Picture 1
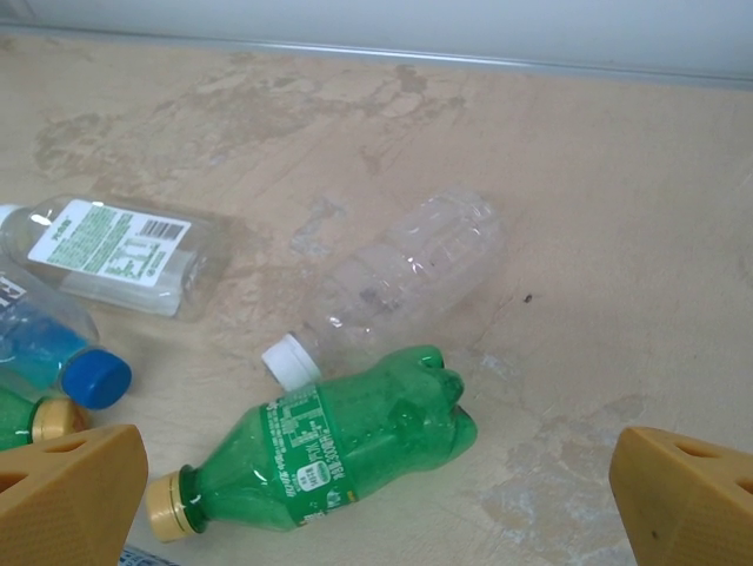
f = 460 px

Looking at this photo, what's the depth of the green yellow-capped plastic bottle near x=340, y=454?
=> 209 mm
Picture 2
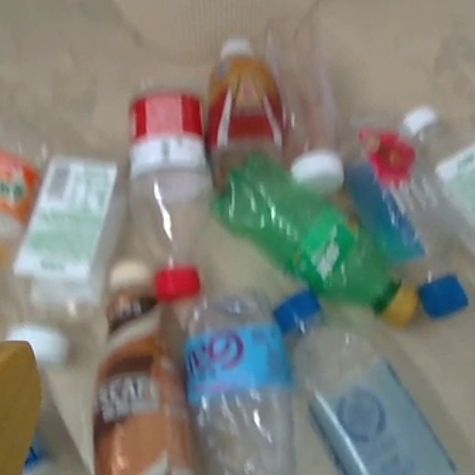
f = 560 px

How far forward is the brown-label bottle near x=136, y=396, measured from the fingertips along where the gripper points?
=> 159 mm
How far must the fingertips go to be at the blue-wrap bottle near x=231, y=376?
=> 261 mm
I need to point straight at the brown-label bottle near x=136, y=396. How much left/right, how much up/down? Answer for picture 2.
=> left: 73 mm and down: 193 mm
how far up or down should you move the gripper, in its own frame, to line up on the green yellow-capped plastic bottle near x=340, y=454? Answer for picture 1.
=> down: 91 mm
